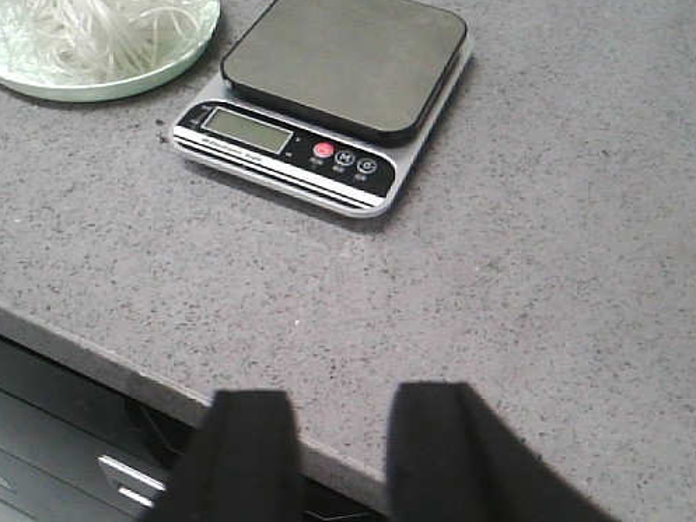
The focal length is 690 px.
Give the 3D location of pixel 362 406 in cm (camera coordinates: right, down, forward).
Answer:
(0.7, 7.2, 34.3)

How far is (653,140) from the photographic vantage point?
1.580 feet

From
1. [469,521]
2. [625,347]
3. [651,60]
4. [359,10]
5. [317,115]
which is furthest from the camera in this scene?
[651,60]

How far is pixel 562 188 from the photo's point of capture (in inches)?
17.59

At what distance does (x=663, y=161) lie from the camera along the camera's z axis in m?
0.469

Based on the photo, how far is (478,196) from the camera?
43.7 centimetres

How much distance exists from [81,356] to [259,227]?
121 mm

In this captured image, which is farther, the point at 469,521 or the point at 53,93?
the point at 53,93

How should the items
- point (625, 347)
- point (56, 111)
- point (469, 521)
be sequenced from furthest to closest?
point (56, 111)
point (625, 347)
point (469, 521)

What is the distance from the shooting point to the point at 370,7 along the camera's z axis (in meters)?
0.492

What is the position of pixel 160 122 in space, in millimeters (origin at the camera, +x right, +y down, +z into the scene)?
(-126, -93, 457)

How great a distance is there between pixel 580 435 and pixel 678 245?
15.1 centimetres

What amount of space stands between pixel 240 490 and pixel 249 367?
9.95 inches

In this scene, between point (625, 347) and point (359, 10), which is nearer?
point (625, 347)

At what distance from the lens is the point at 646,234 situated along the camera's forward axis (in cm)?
42.8

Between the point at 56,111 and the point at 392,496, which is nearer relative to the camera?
the point at 392,496

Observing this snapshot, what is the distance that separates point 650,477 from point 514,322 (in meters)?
0.097

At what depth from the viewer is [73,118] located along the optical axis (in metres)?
0.453

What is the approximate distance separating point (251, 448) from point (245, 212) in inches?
12.32

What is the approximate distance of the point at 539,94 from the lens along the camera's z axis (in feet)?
1.654

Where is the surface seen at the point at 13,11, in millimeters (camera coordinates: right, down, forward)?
(-227, -169, 461)

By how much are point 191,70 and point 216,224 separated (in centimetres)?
14.8

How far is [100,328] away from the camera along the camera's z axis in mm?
358
